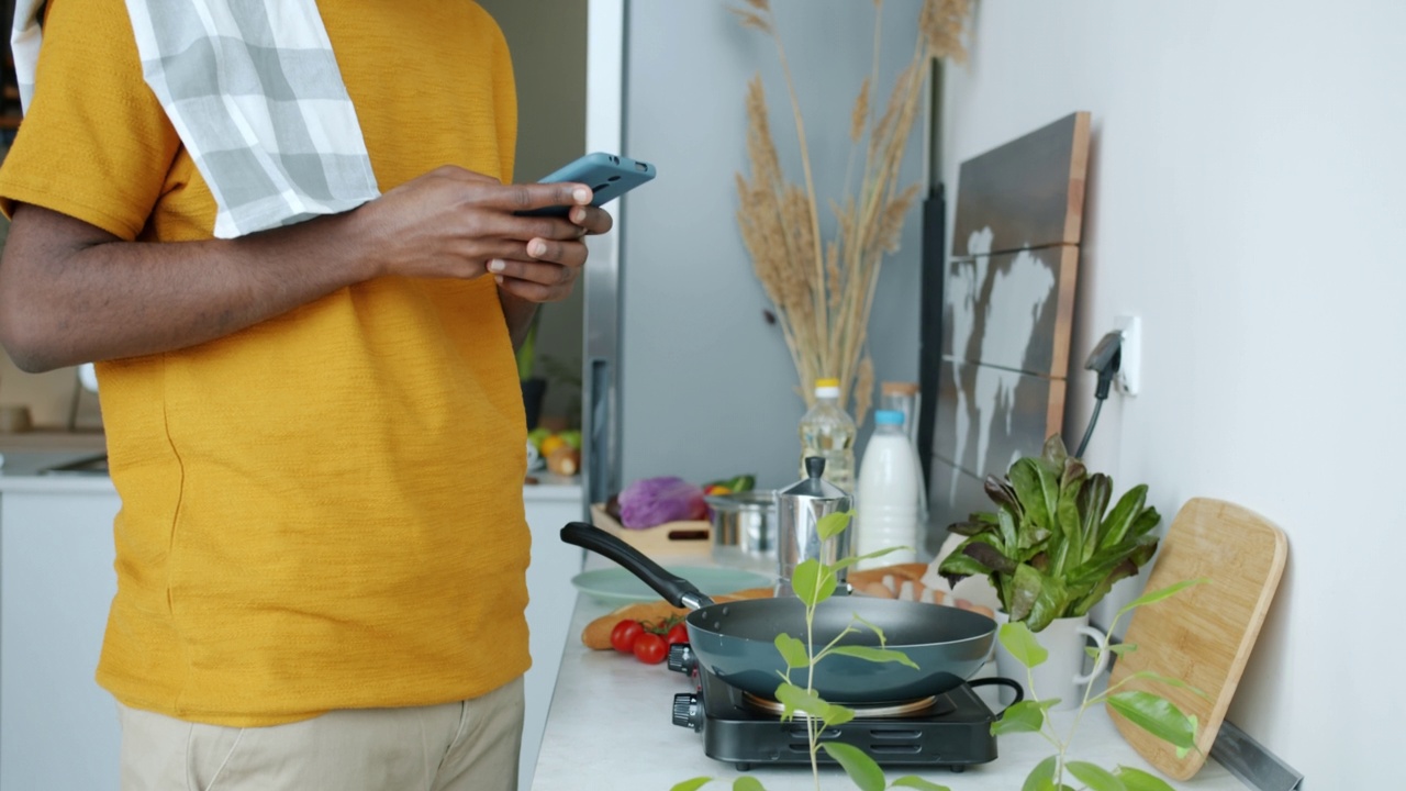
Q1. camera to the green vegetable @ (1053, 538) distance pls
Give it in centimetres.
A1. 184.8 cm

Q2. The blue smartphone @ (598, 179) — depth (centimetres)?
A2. 179.1 cm

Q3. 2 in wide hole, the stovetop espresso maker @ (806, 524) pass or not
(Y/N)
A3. N

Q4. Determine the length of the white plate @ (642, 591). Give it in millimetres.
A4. 247 mm

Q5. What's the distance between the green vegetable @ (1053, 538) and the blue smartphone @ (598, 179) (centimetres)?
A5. 55.3 cm

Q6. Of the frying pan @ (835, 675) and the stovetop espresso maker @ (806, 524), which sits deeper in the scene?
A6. the stovetop espresso maker

